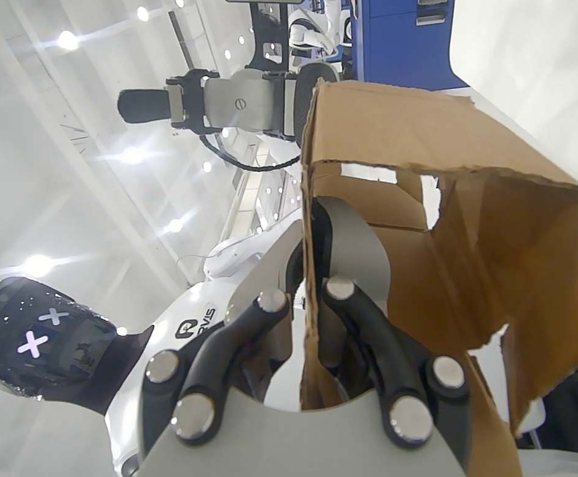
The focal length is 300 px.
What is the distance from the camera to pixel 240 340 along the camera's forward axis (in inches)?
3.09

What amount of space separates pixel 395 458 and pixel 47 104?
4986 millimetres

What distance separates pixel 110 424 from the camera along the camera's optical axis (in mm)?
441

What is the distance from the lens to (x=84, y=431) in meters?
3.710

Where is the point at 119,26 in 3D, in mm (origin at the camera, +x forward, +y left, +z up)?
(4405, 2698, 3385)

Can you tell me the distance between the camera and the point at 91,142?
4.063 m

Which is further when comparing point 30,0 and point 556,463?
point 30,0

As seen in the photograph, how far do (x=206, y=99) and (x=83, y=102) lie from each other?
499.0 cm

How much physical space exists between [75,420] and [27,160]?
3215 millimetres

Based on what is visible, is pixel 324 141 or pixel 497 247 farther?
pixel 497 247

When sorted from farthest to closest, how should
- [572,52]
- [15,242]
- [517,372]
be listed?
[15,242] > [572,52] > [517,372]

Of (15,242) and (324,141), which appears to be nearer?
(324,141)

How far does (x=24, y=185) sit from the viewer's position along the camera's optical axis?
11.087ft

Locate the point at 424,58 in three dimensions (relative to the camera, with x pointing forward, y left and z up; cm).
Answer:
(112.6, -55.7, 72.7)

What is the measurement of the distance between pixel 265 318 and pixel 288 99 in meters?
0.177

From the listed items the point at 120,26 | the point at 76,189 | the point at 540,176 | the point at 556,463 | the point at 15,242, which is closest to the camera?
the point at 540,176

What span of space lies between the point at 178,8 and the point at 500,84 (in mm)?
7135

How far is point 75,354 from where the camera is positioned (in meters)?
0.463

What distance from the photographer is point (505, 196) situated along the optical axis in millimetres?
116

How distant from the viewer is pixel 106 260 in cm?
420.6

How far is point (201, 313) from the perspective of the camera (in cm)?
46.2

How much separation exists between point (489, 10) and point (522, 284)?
0.550 meters

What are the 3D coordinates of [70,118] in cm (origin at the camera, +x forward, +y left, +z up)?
(381.0, 292.0, 160.5)
